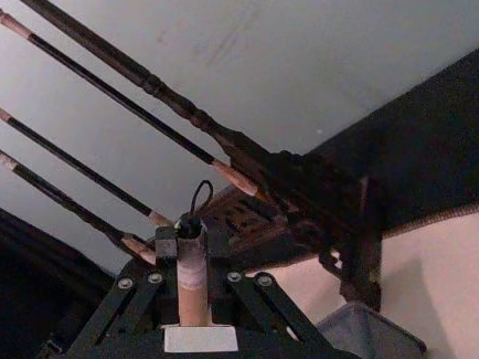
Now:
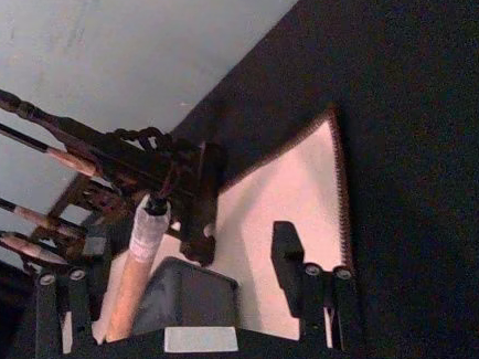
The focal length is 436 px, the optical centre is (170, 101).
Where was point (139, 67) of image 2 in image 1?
[282, 87]
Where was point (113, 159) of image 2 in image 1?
[280, 182]
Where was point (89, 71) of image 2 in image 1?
[228, 84]
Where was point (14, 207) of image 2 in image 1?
[150, 211]
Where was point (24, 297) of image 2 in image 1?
[100, 295]
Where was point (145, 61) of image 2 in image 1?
[290, 81]
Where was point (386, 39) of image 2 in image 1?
out of view
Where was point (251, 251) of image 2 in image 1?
[443, 313]
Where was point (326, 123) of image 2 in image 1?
out of view
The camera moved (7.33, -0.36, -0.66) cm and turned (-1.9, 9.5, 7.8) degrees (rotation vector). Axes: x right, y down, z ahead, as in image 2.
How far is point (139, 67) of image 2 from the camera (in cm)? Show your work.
Same point in image 1: (282, 87)
Lens distortion: small
Corrected for the turn = (282, 87) rotated by (1.9, -9.5, -7.8) degrees = (204, 63)
Parallax in x = 204 - 139 = 65 px
Pixels from centre = 204 - 170 = 34 px
Depth = (focal length · move right - pixels from centre · move ahead) / parallax = (436 · 7.33 - 34 · (-0.66)) / 65 = (3195.88 - (-22.44)) / 65 = 3218.32 / 65 = 49.5 cm
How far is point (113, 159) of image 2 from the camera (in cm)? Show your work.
Same point in image 1: (280, 182)
Lens distortion: small
Corrected for the turn = (280, 182) rotated by (1.9, -9.5, -7.8) degrees = (214, 155)
Parallax in x = 214 - 113 = 101 px
Pixels from centre = 214 - 170 = 44 px
Depth = (focal length · move right - pixels from centre · move ahead) / parallax = (436 · 7.33 - 44 · (-0.66)) / 101 = (3195.88 - (-29.04)) / 101 = 3224.92 / 101 = 31.9 cm
